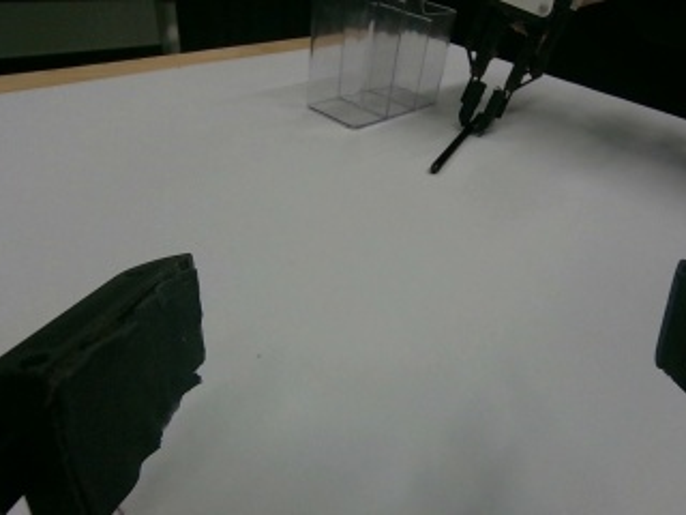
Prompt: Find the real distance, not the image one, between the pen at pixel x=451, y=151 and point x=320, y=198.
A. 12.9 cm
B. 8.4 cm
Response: A.

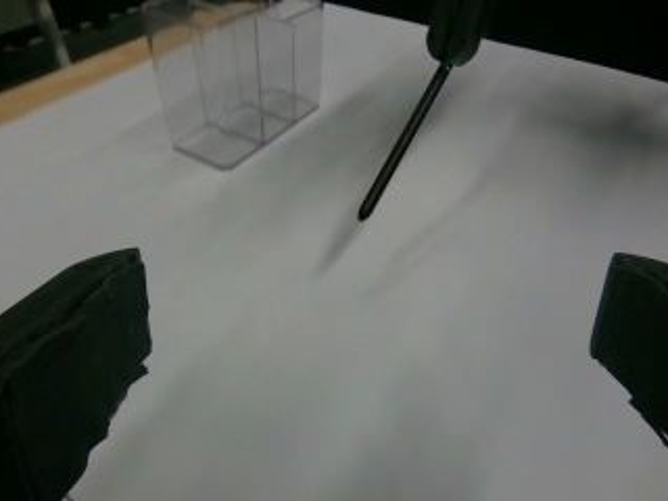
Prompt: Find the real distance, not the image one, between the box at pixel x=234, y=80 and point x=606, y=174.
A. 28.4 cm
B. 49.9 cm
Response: A.

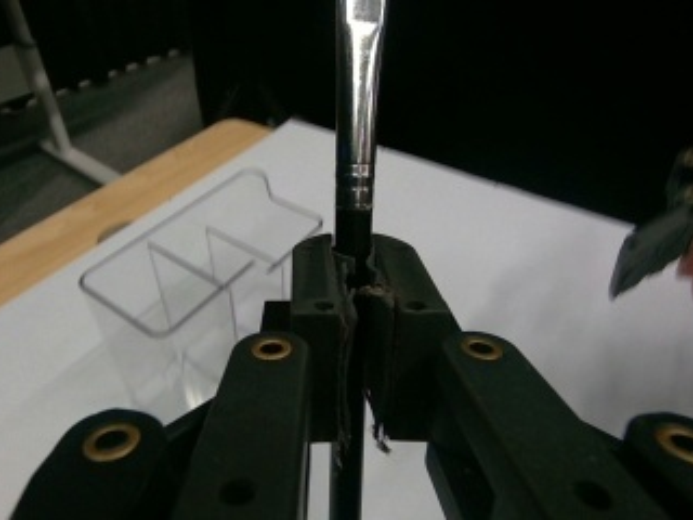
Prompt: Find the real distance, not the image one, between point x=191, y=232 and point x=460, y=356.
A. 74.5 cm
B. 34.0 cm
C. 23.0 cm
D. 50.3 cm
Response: C.

